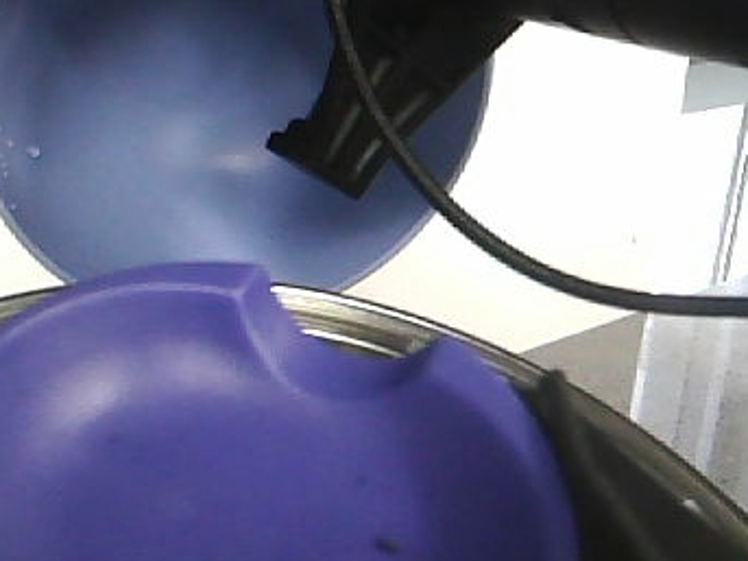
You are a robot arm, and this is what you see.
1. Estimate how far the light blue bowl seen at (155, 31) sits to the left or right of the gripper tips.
left: 0.8 inches
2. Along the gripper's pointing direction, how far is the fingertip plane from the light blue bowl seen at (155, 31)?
roughly 8.5 inches
